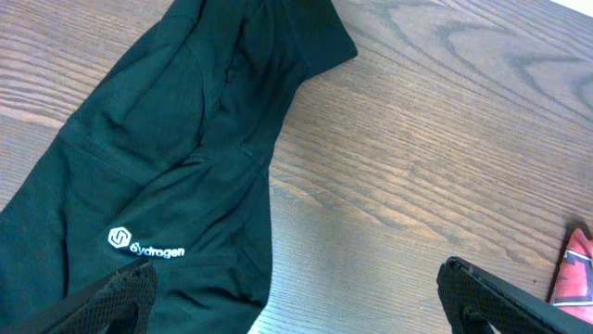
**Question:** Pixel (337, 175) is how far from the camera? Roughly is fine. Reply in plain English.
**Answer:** Relative to the camera, pixel (337, 175) sits at a depth of 35cm.

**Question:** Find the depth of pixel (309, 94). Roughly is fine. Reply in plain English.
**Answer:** Pixel (309, 94) sits 35cm from the camera.

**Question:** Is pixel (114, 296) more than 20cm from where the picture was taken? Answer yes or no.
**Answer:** No.

